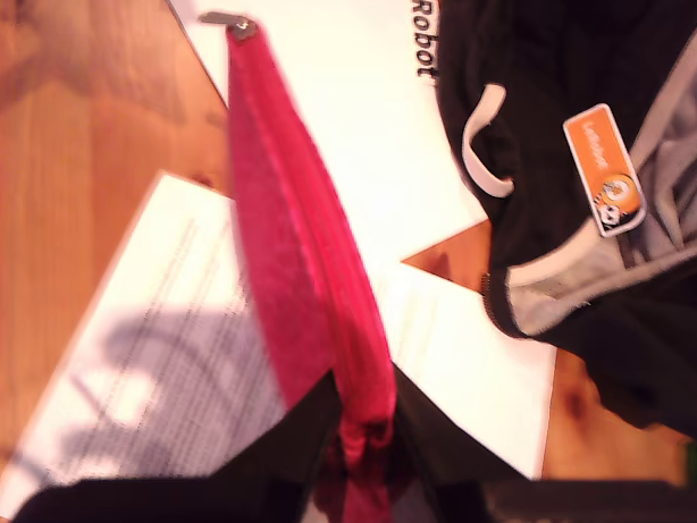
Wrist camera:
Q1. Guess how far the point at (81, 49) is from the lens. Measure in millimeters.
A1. About 351 millimeters from the camera.

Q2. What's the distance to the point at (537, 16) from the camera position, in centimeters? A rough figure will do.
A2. The point at (537, 16) sits about 42 centimeters away.

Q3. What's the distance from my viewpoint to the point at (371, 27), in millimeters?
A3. 420 millimeters from the camera.

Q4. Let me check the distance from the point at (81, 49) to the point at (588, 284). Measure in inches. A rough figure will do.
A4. Somewhere around 15 inches.

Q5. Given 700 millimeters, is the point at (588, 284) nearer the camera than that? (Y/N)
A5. Y

